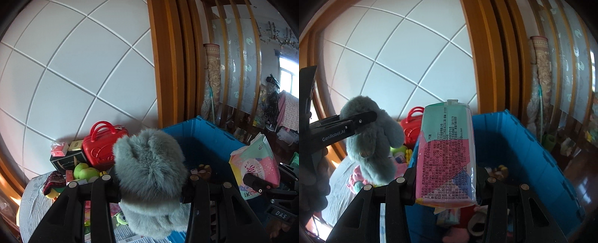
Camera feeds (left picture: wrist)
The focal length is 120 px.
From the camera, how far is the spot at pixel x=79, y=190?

About 0.062 m.

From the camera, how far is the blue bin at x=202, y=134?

About 0.575 m.

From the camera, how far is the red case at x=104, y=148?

About 0.625 m.

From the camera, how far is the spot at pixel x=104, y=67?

About 0.637 m.

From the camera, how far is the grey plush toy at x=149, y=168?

About 0.070 m.

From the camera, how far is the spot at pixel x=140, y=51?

About 0.708 m.

